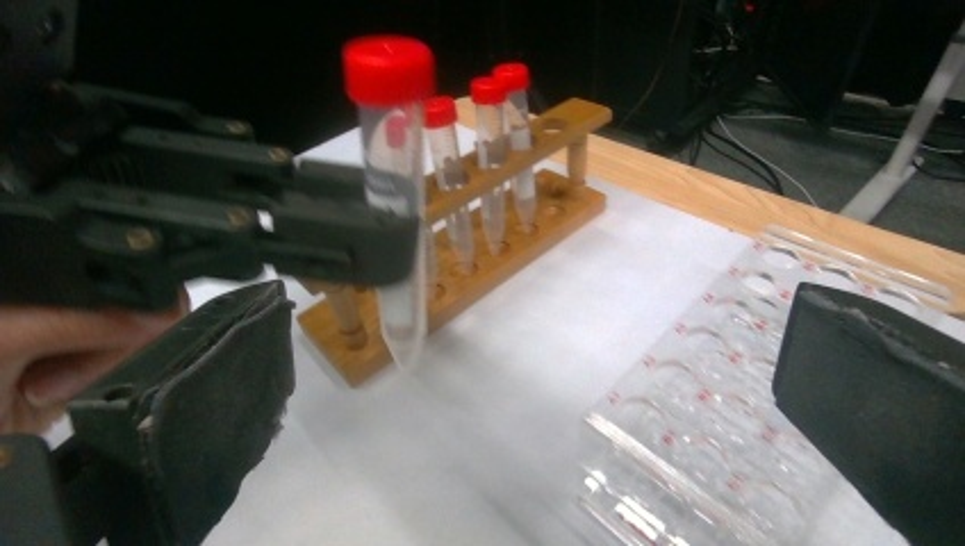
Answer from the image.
What does the red cap at (388, 62) measure across? Measure in m. 0.021 m
the wooden tube rack vs the red cap at (388, 62), which is further away The wooden tube rack
